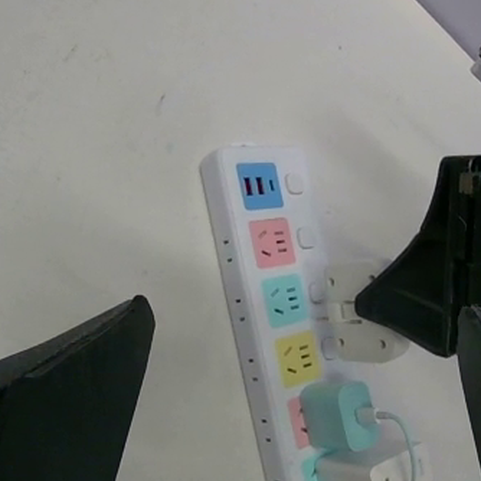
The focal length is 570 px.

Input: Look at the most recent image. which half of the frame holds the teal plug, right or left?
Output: Right.
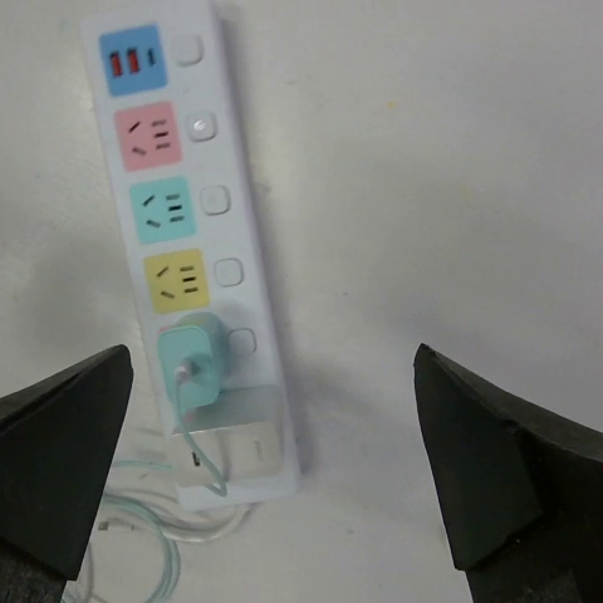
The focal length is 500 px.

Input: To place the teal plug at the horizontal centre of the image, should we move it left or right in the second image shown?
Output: Right.
